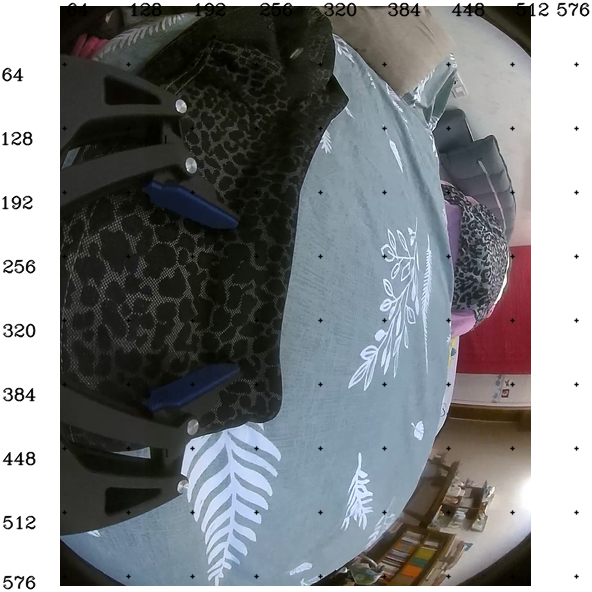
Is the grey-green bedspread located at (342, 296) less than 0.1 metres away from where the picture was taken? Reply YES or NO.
NO
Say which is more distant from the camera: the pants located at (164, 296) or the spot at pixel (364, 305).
The spot at pixel (364, 305) is the farther one.
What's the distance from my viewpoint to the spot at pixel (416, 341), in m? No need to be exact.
Looks like 0.38 metres.
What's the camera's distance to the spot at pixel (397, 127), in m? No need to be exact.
It's 0.39 metres away.
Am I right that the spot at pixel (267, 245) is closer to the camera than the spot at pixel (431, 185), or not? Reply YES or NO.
YES
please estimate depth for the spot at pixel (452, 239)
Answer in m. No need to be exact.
I'd estimate 0.77 metres.
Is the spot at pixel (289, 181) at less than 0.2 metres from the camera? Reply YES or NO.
YES
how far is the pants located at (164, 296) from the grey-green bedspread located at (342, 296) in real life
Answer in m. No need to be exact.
Around 0.17 metres, point to point.
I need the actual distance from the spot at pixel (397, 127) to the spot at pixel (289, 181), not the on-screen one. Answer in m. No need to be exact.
Best guess: 0.49 metres.
